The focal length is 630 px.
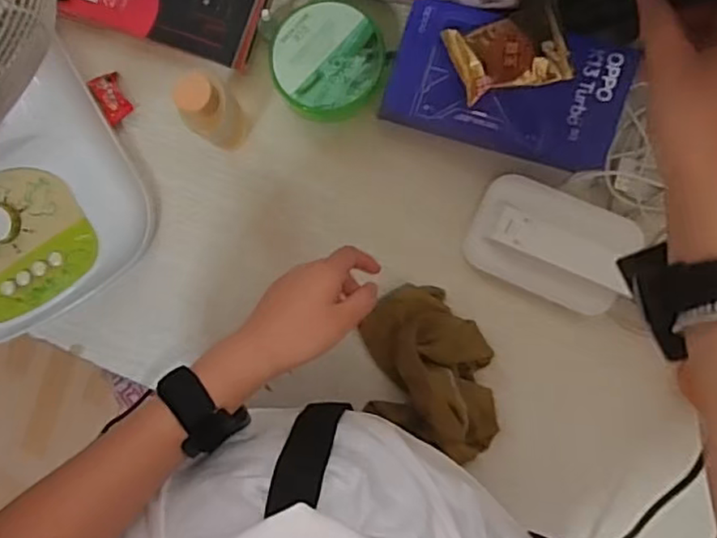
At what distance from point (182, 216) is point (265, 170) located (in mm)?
95

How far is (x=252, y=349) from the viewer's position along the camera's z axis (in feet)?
1.370

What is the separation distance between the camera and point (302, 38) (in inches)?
20.86

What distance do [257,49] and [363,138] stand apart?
5.21 inches

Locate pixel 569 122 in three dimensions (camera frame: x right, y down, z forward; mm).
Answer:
(165, -120, 536)

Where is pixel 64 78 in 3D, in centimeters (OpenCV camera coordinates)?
(-28.3, -18.3, 55.2)

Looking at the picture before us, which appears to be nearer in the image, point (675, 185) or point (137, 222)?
point (675, 185)

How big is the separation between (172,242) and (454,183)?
0.271 m

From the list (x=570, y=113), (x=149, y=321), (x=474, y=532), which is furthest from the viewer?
(x=149, y=321)

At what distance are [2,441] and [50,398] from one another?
0.502 feet

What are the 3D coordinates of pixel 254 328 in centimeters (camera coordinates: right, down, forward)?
(-7.3, 4.1, 42.8)

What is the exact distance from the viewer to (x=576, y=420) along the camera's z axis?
63.3 centimetres

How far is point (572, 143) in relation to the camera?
0.538 metres

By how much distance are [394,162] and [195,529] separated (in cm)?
35.1

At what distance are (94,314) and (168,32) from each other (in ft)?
0.934

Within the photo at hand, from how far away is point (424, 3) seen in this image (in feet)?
1.716

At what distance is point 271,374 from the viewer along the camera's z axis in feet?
1.359

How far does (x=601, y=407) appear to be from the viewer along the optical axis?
2.070 ft

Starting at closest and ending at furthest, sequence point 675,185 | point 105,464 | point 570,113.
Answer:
point 105,464 → point 675,185 → point 570,113

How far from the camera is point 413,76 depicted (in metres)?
0.529

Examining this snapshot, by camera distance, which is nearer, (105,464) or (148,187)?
(105,464)

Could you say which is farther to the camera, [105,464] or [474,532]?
[474,532]

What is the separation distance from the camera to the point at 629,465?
2.067 ft
